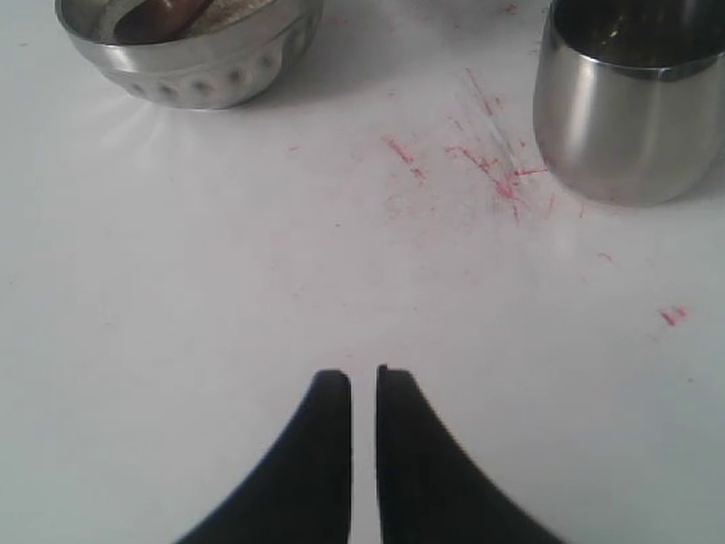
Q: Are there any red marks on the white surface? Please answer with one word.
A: Yes
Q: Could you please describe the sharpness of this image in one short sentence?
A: The image is somewhat soft, with little fine detail.
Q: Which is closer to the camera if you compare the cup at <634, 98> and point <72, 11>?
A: The cup at <634, 98>, it seems.
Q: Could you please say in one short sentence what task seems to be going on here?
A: The gripper is over a mostly clear area of a table with metal containers on it, but the exact task isn't clear.
